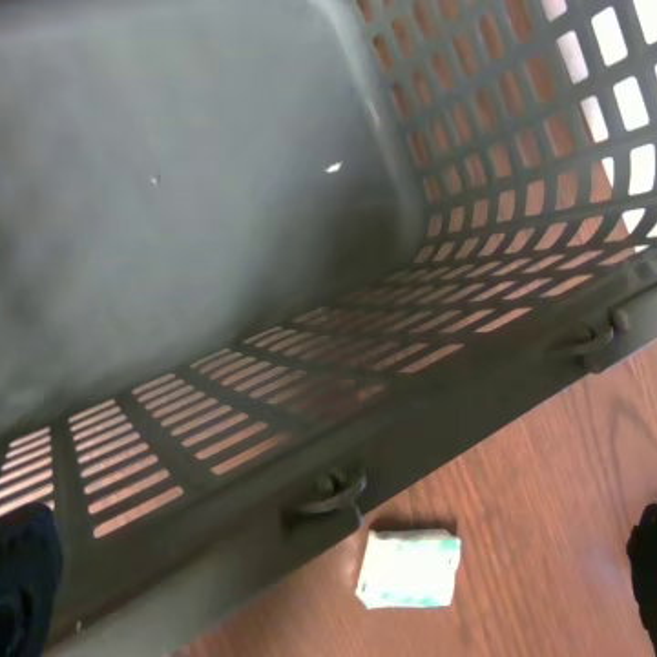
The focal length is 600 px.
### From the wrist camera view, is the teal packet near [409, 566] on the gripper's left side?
No.

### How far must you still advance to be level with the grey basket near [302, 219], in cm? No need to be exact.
The grey basket near [302, 219]: 34 cm.

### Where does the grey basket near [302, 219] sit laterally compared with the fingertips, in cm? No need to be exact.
About 3 cm to the left, I think.

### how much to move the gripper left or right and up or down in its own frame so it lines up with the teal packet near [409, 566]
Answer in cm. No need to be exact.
Move the gripper 5 cm to the right and 28 cm down.

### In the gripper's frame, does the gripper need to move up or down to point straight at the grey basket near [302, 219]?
Shift down.

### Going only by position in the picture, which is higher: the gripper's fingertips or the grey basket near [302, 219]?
The grey basket near [302, 219] is higher in the picture.

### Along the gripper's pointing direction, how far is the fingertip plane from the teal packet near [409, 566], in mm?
Approx. 248 mm.

